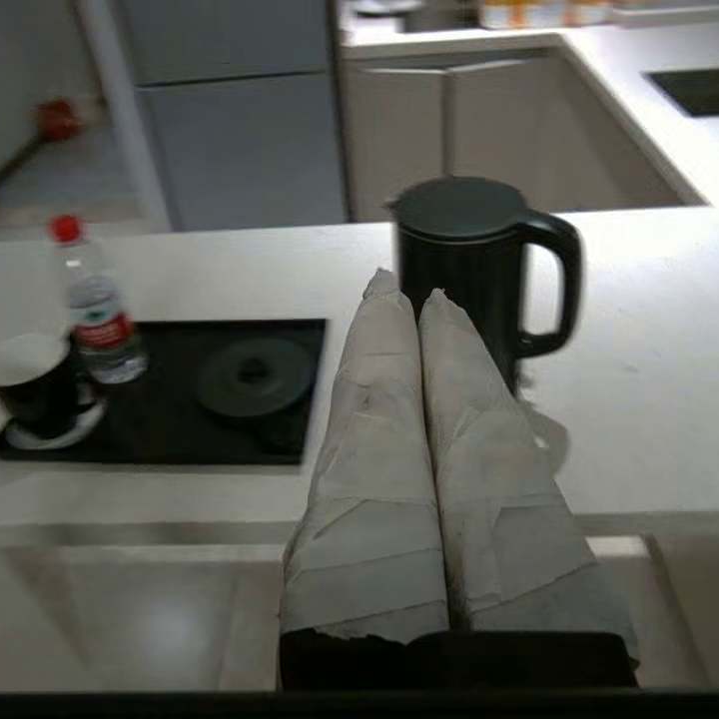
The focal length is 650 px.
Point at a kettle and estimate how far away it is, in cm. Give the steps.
Pixel: (472, 264)
Edge pixels: (402, 192), (573, 334)
Span in pixels = √((573 - 402)² + (334 - 192)²) = 222 px
Physical span ≈ 21.4 cm
Distance = focal length · physical span / span in pixels = 650 · 21.4 / 222 = 62.7 cm
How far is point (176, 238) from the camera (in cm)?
108.7
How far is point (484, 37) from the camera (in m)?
1.940
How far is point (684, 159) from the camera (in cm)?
114.4
